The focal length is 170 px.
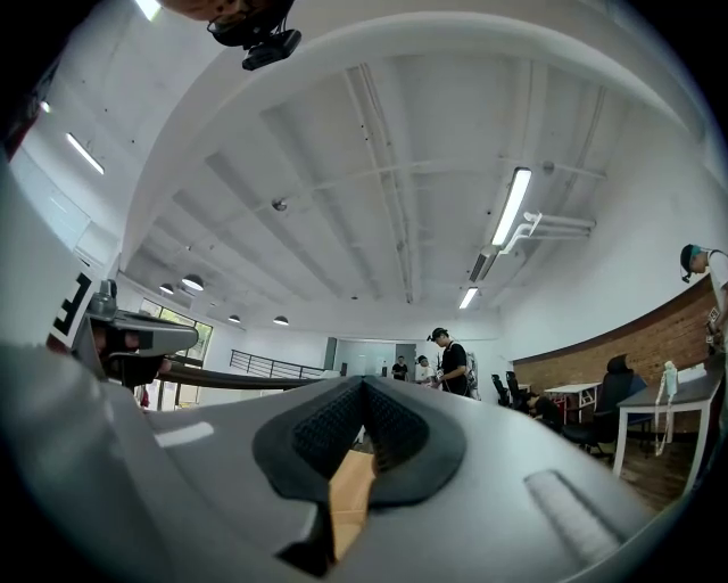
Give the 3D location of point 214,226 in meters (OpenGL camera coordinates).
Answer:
(-3.186, 1.397, -2.809)

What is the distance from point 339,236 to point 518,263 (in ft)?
11.43

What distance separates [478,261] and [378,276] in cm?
251.6

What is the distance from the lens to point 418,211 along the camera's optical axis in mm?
2413

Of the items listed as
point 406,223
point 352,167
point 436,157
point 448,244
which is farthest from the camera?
point 448,244

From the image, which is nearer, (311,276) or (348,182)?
(348,182)

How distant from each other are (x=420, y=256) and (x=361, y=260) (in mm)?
1326

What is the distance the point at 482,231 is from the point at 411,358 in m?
4.30

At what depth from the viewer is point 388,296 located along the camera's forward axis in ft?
18.22

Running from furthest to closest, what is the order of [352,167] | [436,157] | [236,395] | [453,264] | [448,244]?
[236,395], [453,264], [448,244], [352,167], [436,157]

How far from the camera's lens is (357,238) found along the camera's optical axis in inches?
127.74

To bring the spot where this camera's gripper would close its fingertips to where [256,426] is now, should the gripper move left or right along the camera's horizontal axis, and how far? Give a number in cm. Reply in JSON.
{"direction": "left", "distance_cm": 3.0}

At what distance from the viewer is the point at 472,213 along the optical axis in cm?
221.9

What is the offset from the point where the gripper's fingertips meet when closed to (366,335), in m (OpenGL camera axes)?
(0.072, -1.337, -5.266)

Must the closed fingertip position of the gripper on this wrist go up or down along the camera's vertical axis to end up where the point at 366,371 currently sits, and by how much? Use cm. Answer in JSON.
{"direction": "down", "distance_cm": 268.0}

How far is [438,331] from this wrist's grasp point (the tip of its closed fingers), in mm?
2266

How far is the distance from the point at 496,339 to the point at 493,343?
0.14 meters

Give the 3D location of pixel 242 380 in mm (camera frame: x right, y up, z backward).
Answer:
(-671, -490, -764)

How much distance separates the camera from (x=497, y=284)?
3.32 meters

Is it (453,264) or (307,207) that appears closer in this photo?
(307,207)

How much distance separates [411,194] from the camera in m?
2.07

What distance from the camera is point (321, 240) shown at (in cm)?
341.2

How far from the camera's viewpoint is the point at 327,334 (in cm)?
562.6

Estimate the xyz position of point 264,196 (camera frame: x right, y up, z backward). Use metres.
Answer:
(-1.673, 1.593, -2.404)

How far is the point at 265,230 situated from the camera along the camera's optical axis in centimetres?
303.5

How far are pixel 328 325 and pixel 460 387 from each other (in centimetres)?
470.3

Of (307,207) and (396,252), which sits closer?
(307,207)
